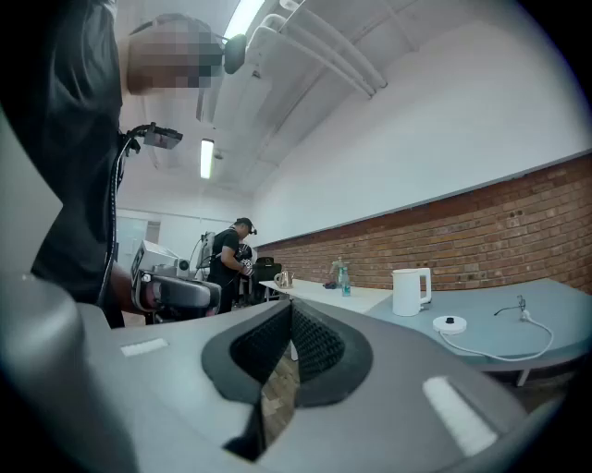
kettle in frame: 1
